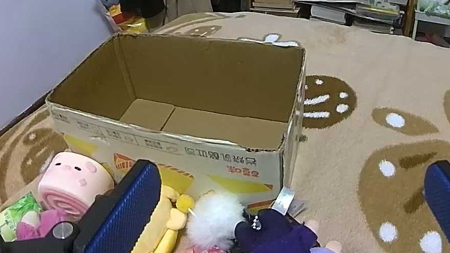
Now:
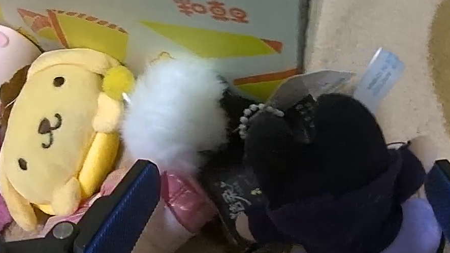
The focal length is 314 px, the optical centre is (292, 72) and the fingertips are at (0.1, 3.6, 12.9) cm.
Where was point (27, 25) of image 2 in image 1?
[115, 163]
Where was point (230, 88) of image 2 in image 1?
[245, 208]
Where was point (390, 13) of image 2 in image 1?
[333, 169]
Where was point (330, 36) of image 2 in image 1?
[299, 185]
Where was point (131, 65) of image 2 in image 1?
[191, 195]
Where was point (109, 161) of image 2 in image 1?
[174, 244]
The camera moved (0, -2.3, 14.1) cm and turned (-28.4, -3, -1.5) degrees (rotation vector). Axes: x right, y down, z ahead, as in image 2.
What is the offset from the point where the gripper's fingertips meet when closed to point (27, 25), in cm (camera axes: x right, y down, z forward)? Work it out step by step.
In image 1: (115, 163)
Lens distortion: too large to triangulate
Estimated depth ≈ 13.6 cm
Right of the camera ≈ -15.8 cm
Down from the camera ≈ -2.8 cm
Offset = (right, down, depth) − fingertips = (-15.8, -2.8, 13.6) − (0.1, 3.6, 12.9) = (-15.9, -6.4, 0.7) cm
Is that point where the fingertips would close? no
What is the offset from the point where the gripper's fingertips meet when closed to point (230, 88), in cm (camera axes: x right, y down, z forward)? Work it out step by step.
In image 1: (245, 208)
Lens distortion: too large to triangulate
Estimated depth ≈ 14.7 cm
Right of the camera = (x − centre x) × depth ÷ focal length = (230 − 292) × 14.7 ÷ 314 = -2.9 cm
Down from the camera = (y − centre y) × depth ÷ focal length = (88 − 72) × 14.7 ÷ 314 = 0.7 cm
Offset = (right, down, depth) − fingertips = (-2.9, 0.7, 14.7) − (0.1, 3.6, 12.9) = (-3.0, -2.9, 1.8) cm
Is that point where the fingertips would close? no
